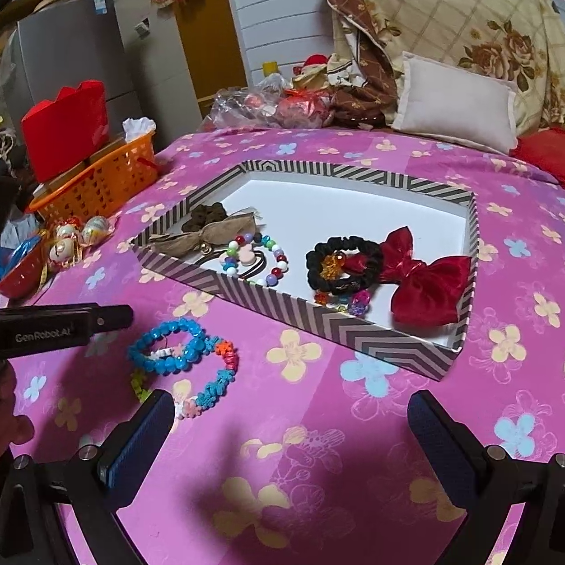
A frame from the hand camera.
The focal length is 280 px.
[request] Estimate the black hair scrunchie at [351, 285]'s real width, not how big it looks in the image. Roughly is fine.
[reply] 6 centimeters
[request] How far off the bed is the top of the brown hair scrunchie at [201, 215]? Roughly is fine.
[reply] 3 centimeters
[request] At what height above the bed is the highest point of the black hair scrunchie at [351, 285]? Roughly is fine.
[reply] 3 centimeters
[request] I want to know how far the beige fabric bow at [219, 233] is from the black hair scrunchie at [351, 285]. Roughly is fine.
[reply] 15 centimeters
